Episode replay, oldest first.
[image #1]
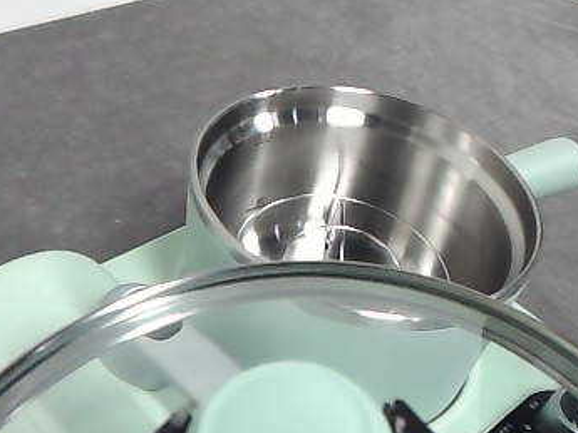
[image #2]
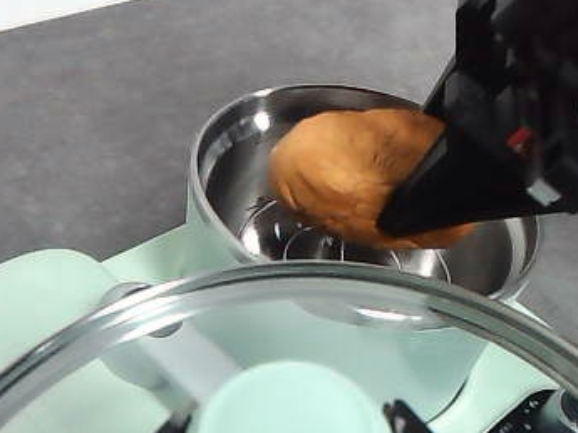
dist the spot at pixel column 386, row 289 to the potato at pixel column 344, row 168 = 0.152 metres
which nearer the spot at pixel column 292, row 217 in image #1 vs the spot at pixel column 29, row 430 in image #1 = The spot at pixel column 29, row 430 in image #1
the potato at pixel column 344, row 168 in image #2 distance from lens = 0.335 metres
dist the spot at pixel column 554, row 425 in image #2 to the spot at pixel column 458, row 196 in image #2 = 0.125 metres
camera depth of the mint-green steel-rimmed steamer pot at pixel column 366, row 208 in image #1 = 0.404 metres
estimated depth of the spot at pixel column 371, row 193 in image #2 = 0.329 metres
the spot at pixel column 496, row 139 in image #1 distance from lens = 0.654 metres
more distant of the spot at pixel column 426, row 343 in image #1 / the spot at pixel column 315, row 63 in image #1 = The spot at pixel column 315, row 63 in image #1
